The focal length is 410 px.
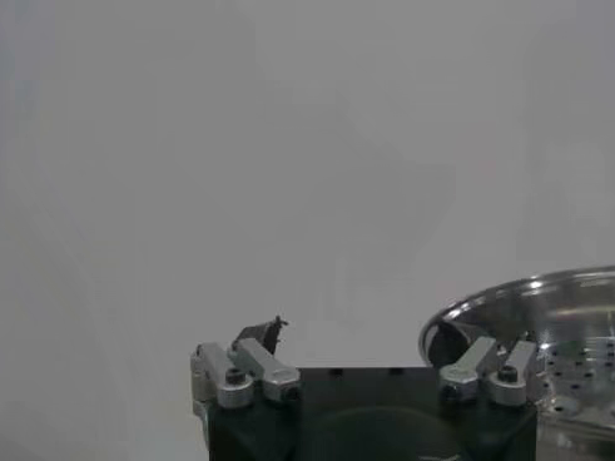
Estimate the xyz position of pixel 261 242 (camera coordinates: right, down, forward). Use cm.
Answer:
(-6.7, 1.8, 61.9)

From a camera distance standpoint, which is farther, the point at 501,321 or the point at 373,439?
the point at 501,321

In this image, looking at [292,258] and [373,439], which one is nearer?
[373,439]

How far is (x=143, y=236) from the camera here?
2.017 ft

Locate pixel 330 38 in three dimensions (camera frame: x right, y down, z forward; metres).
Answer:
(0.033, -0.272, 0.583)

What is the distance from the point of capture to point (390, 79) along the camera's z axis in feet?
1.950

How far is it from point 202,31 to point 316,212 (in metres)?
0.295

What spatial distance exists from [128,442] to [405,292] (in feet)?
1.590

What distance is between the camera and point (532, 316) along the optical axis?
38.9cm

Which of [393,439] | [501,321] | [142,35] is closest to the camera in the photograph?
[393,439]

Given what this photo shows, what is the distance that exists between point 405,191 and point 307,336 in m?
0.267

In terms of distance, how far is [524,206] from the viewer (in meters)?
0.619

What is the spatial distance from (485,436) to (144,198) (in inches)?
22.57

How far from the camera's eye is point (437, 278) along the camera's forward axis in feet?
2.068

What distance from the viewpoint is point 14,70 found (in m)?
0.586

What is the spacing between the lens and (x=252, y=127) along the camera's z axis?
600mm

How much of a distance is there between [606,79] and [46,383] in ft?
3.158

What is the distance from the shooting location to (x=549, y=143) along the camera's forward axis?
0.608 meters

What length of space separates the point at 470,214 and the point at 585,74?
0.904 ft

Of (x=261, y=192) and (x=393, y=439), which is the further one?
(x=261, y=192)

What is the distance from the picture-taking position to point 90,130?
1.959ft

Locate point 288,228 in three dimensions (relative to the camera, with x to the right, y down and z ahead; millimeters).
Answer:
(-27, -3, 617)

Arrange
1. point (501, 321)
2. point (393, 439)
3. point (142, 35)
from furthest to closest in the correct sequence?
point (142, 35)
point (501, 321)
point (393, 439)
